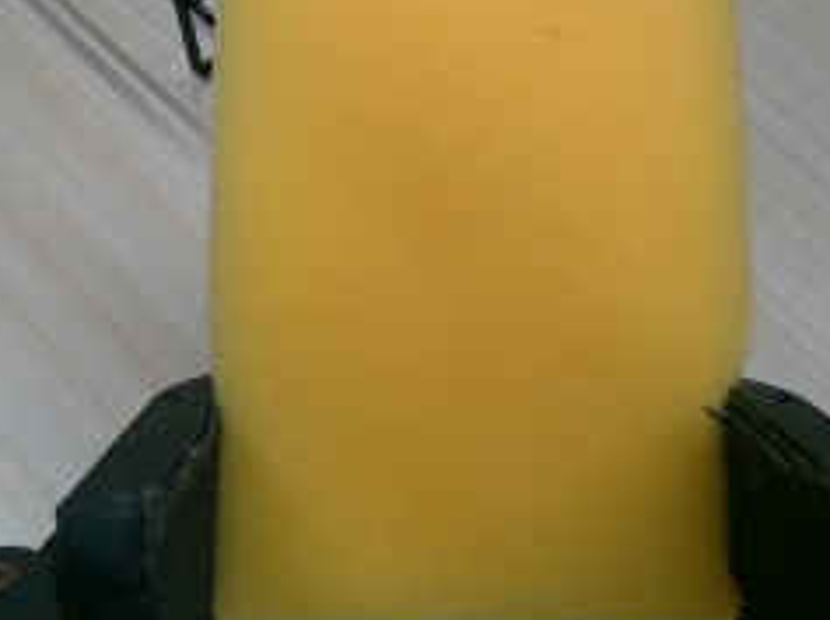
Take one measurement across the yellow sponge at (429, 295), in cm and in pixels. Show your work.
True size ~ 6.7 cm
Opposite edges: (211, 295), (747, 295)
Apparent size = 747 - 211 = 536 px
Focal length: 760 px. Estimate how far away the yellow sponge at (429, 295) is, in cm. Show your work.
Depth = focal length * true size / apparent size = 760 * 6.7 / 536 = 9.5 cm
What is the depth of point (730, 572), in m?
0.09
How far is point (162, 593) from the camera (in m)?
0.07
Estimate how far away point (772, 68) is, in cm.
27.4
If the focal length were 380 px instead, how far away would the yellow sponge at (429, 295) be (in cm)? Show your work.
Depth = focal length * true size / apparent size = 380 * 6.7 / 536 = 4.8 cm
